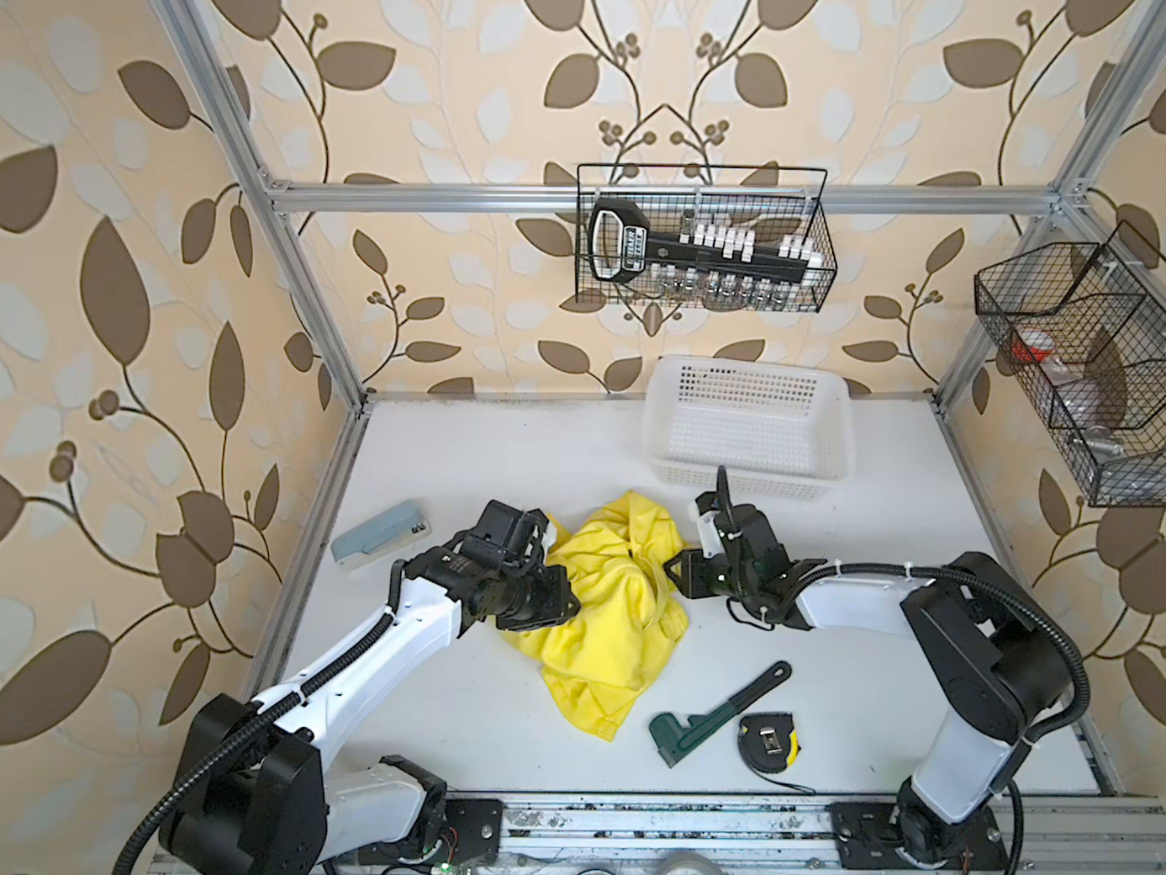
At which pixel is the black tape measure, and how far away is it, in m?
(759, 733), 0.803 m
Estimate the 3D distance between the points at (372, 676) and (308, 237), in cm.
80.5
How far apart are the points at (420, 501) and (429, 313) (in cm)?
33.9
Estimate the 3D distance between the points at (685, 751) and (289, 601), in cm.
66.9
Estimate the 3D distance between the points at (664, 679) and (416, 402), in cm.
71.5
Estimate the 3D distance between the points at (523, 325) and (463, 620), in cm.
67.9
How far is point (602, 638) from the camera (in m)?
0.78
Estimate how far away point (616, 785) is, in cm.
79.6
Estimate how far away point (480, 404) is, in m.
1.23
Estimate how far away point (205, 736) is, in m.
0.42
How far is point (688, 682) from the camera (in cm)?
87.8
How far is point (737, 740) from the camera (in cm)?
82.3
